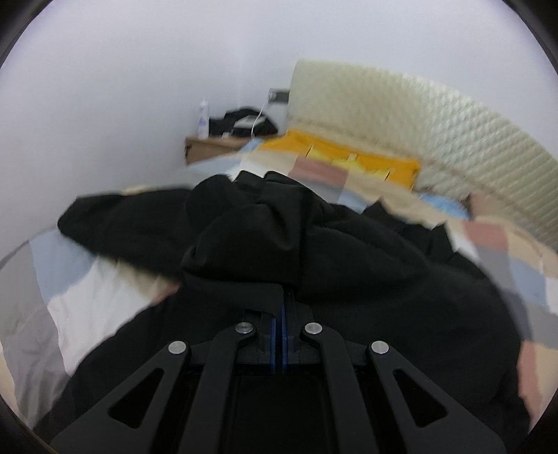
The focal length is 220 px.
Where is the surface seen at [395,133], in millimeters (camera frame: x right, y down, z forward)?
(499, -407, 741)

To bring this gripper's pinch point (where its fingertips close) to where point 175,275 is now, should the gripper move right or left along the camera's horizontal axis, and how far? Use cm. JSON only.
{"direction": "left", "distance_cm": 12.4}

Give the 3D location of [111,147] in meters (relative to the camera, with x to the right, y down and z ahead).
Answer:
(-0.796, -0.396, 0.746)

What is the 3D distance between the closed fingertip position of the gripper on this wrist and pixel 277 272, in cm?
3.0

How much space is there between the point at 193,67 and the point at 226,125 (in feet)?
1.407

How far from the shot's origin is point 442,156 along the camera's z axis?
0.657 metres

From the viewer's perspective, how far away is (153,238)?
0.284 metres

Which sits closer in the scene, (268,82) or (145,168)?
(145,168)

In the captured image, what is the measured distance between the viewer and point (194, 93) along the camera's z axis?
99.1 cm

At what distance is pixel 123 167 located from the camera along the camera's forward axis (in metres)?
0.850

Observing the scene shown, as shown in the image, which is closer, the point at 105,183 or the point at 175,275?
the point at 175,275

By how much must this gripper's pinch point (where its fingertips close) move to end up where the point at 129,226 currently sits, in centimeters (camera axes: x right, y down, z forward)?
(-24.6, -4.3, 16.6)

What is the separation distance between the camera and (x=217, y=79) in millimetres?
1062

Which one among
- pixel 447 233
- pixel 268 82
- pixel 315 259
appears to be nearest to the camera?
pixel 315 259

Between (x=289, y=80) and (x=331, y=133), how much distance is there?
43.7 centimetres

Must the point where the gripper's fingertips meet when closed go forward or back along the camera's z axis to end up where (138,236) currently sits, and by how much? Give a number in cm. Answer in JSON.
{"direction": "forward", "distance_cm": 15.6}

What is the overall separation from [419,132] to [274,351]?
3.149 ft

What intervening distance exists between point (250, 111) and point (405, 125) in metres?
0.921

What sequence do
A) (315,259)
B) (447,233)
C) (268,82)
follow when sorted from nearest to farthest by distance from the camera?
(315,259)
(447,233)
(268,82)

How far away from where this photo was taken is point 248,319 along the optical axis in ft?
0.289

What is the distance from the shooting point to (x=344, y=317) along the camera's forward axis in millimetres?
116

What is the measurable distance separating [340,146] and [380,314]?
835 millimetres

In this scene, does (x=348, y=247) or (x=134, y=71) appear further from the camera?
(x=134, y=71)

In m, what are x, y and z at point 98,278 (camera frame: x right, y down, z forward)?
(-0.285, 0.077, 0.248)

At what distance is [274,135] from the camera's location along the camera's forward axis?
1.196m

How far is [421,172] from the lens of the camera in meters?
0.736

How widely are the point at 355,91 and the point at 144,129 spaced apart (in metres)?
1.034
